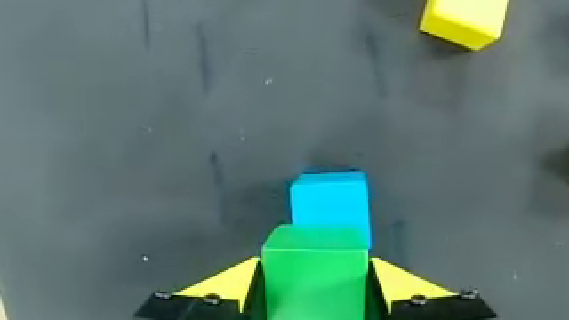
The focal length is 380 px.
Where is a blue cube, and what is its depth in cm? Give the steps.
Pixel: (333, 200)
Opposite edges: (290, 208), (368, 208)
Size in the image = 368 - 290 = 78 px
Real size ≈ 3.1 cm
Distance from the camera = focal length * real size / size in the image = 380 * 3.1 / 78 = 15.1 cm
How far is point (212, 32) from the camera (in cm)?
18.1
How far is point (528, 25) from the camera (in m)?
0.166
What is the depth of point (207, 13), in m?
0.181
